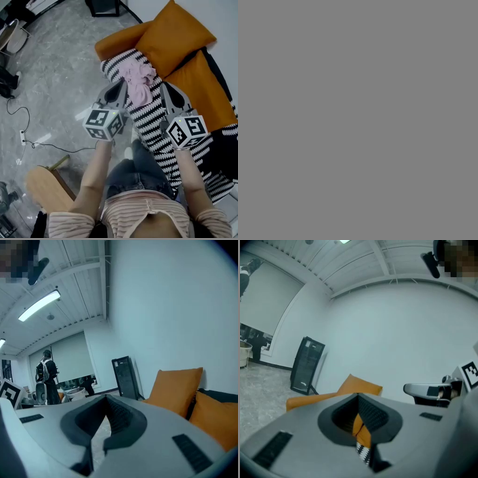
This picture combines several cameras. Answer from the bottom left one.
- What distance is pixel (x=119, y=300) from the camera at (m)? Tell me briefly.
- 1.25 m, roughly.
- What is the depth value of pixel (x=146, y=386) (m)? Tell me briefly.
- That's 1.20 m.
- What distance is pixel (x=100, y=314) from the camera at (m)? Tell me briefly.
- It's 2.56 m away.
